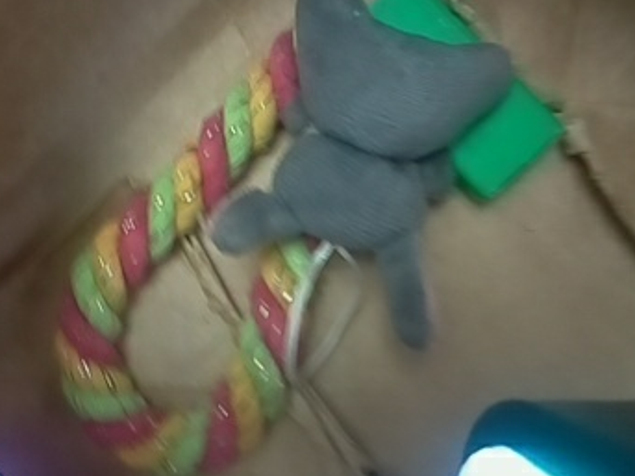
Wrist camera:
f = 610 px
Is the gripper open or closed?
I can't tell, because too little of the gripper is in view.
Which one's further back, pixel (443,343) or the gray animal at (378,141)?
Pixel (443,343).
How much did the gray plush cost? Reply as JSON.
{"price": null, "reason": "can't tell from the photo"}
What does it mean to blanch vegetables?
Boil briefly, then chill in ice water.
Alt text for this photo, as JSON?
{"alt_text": "A gray plush toy lying face down beside a twisted, multicolored ring and a green block on a brown surface"}
